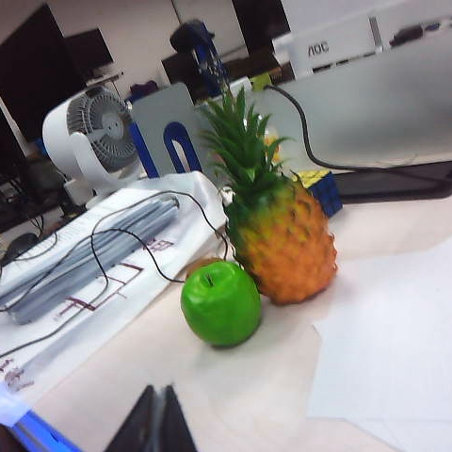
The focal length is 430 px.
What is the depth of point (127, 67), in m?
4.47
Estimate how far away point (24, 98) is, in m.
1.67
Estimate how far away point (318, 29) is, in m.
0.90
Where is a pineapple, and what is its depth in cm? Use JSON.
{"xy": [282, 240], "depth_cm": 40.8}
